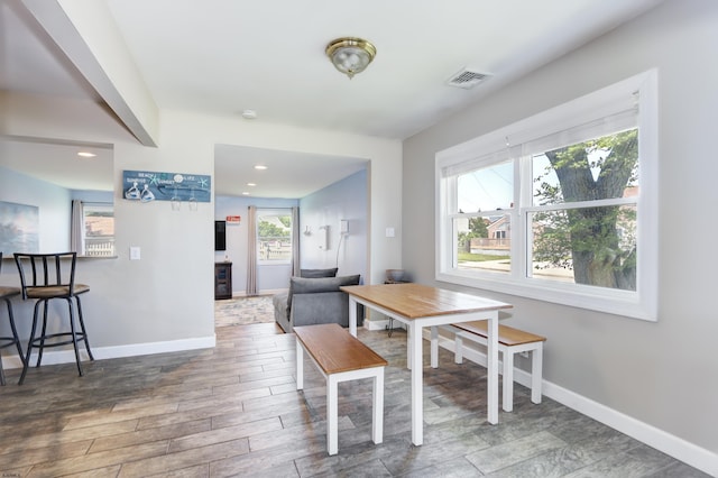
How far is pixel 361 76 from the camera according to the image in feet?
8.87

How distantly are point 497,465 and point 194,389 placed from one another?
86.8 inches

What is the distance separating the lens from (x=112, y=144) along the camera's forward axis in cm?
322

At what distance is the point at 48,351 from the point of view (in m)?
3.11

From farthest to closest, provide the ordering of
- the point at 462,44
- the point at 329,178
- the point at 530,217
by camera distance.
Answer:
the point at 329,178, the point at 530,217, the point at 462,44

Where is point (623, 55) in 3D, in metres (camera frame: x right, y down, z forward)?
(1.63, -1.13, 2.04)

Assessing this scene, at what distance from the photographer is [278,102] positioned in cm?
319

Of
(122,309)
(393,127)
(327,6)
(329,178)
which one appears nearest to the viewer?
(327,6)

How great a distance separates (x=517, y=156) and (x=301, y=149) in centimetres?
236

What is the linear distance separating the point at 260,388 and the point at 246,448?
0.76 metres

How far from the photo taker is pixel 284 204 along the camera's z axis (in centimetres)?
848

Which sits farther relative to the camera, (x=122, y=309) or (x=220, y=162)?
(x=220, y=162)

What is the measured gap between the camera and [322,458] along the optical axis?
179 centimetres

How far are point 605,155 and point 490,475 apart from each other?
209cm

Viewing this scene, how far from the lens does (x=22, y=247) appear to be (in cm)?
512

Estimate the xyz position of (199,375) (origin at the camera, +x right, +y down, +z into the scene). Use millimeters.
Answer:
(-1397, 1191, 2889)

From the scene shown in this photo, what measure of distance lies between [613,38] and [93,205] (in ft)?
29.4

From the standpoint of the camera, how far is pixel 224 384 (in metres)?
2.71

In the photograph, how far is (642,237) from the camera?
1.94 meters

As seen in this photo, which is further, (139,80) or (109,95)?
(139,80)

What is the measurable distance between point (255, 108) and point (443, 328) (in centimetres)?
302

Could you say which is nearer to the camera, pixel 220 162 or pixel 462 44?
pixel 462 44

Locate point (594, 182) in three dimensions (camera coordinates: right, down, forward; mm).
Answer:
(1626, -392, 2287)
